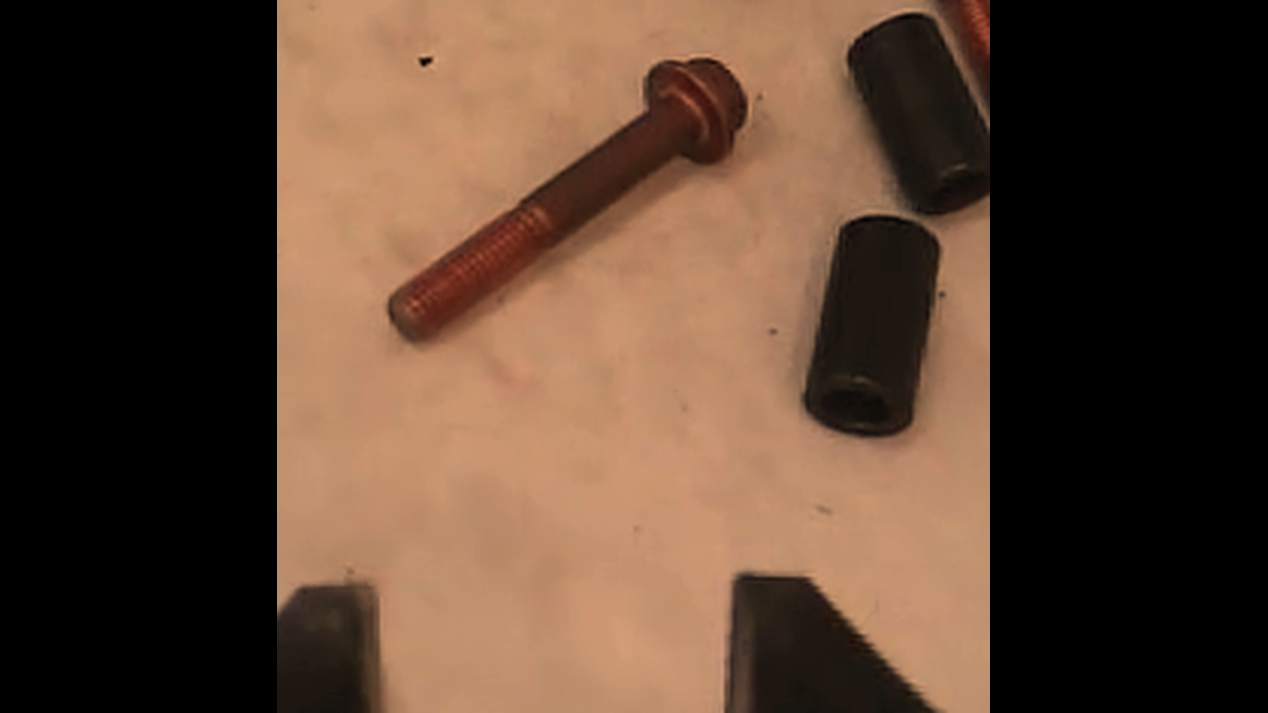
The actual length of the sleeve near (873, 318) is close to 4 cm.
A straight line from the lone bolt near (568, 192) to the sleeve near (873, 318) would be 6 cm long.
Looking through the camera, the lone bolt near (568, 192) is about 26 cm away.
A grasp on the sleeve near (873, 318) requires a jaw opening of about 2 cm.
